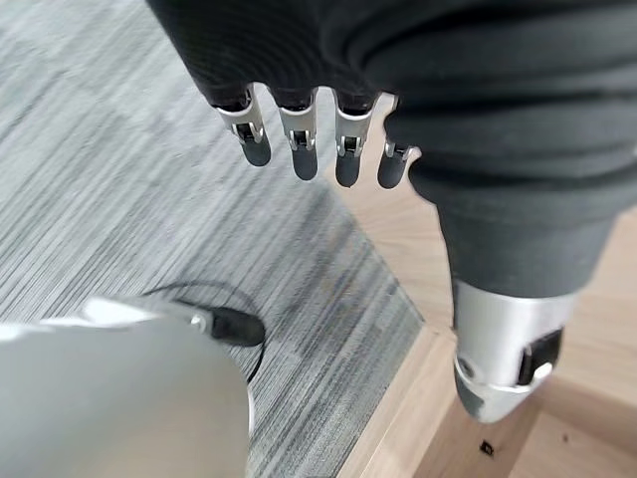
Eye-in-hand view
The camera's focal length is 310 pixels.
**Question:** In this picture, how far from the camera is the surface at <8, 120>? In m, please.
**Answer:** 0.49 m

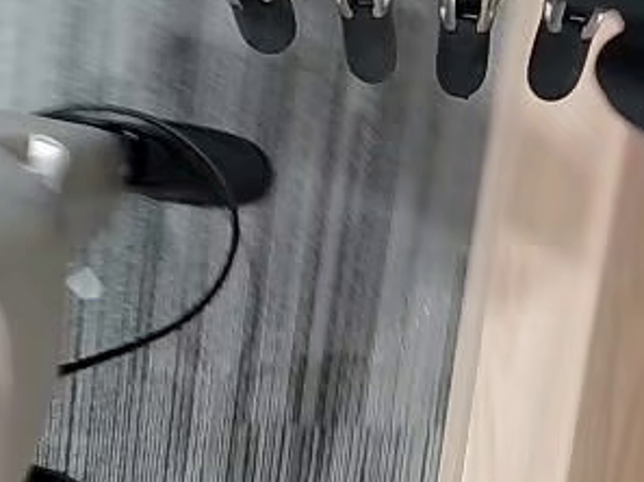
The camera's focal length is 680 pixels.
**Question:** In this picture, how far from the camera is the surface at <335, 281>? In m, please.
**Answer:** 0.60 m

